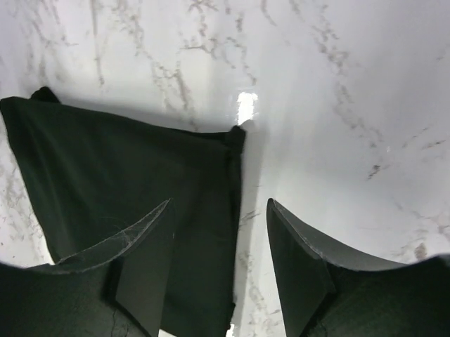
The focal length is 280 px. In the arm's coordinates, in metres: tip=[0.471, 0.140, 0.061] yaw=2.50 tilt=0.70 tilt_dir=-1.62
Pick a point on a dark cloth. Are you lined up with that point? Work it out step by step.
Dark cloth: at (97, 170)
Going straight down, the gripper lands at: (242, 187)
Offset right in the picture ≈ -0.124 m
Offset up in the picture ≈ -0.003 m
Picture right, in the arm's axes = (cos(yaw), sin(yaw)) = (cos(2.50), sin(2.50)) = (-0.801, 0.598)
Picture up, in the arm's axes = (-sin(yaw), cos(yaw)) = (-0.598, -0.801)
Move = offset right × picture right + offset up × picture up = -0.124 × (-0.801, 0.598) + (-0.003) × (-0.598, -0.801) = (0.101, -0.072) m
New position = tip + move = (0.471, 0.140) + (0.101, -0.072) = (0.572, 0.068) m
Distance to move = √(0.101² + (-0.072)²) = 0.124 m
Lined up (within 0.02 m)? 0.124 ≥ 0.02, so no
